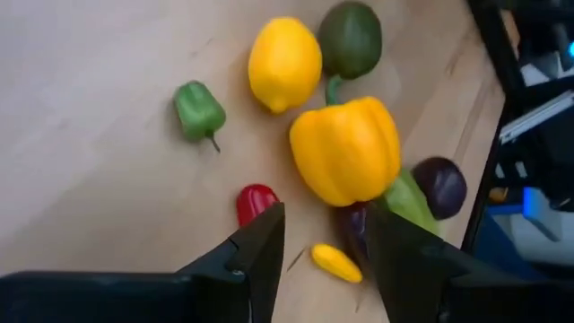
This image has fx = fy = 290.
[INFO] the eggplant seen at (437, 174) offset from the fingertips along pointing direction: 18 centimeters.
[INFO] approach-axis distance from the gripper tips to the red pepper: 9 centimeters.
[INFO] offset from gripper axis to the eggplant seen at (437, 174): Right 14 centimeters; down 6 centimeters.
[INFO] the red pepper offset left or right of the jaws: Left 3 centimeters.
